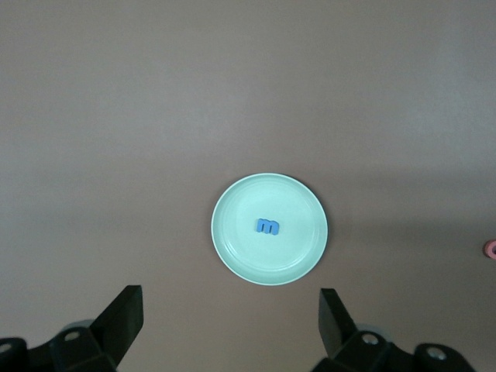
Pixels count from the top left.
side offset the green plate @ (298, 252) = Right 10cm
